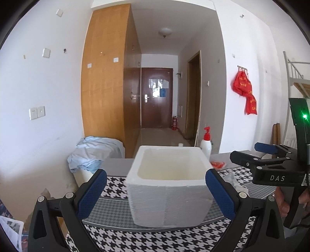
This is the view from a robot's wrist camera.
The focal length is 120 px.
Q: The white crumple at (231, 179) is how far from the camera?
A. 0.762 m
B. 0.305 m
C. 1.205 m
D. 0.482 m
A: B
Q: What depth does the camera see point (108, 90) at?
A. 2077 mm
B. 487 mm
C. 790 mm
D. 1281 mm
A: D
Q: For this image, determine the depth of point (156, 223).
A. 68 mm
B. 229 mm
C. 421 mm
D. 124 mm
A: B
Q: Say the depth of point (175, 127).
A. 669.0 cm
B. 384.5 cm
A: B
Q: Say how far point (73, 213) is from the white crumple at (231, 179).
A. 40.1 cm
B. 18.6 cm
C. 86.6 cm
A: A
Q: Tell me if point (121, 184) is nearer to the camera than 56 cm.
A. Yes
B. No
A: A
